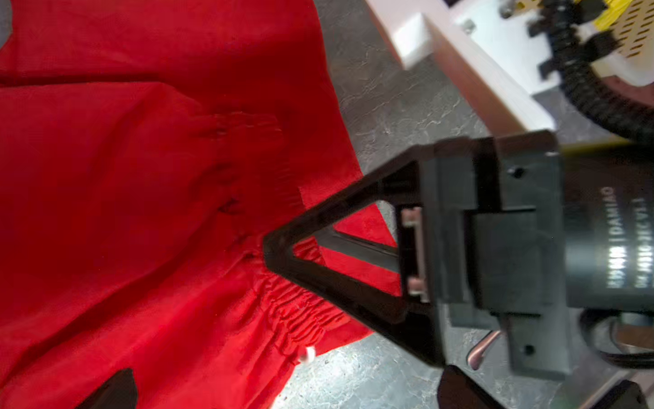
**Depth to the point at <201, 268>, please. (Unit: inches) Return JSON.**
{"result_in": 8.5}

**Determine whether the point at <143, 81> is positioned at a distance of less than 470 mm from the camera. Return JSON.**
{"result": true}

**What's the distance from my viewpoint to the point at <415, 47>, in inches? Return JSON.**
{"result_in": 5.4}

